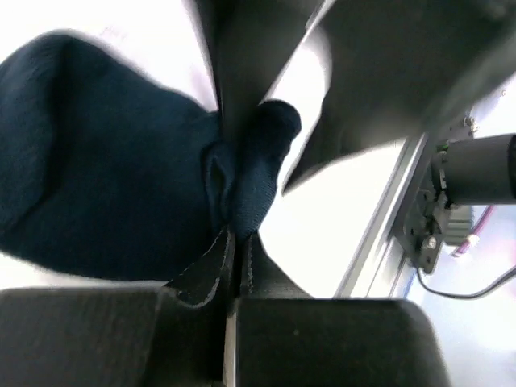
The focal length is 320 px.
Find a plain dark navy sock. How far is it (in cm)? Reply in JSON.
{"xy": [97, 177], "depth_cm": 12.1}
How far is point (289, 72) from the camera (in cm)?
19.6
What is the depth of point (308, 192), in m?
0.203
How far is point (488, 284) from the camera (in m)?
0.417
